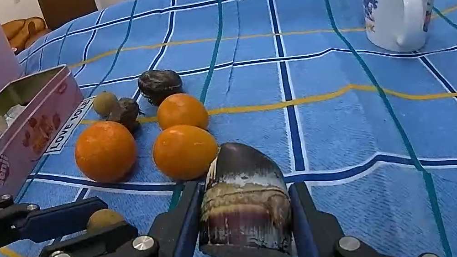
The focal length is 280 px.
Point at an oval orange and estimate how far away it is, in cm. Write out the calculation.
Pixel: (185, 152)
Edge pixels: (168, 175), (198, 127)
Apparent size = sqrt((198 - 168)^2 + (175 - 127)^2) = 57 px
Real size ≈ 3.6 cm
Depth = focal length * real size / apparent size = 280 * 3.6 / 57 = 17.7 cm
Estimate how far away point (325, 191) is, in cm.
14.8
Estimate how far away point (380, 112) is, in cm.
18.2
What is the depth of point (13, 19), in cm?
288.2
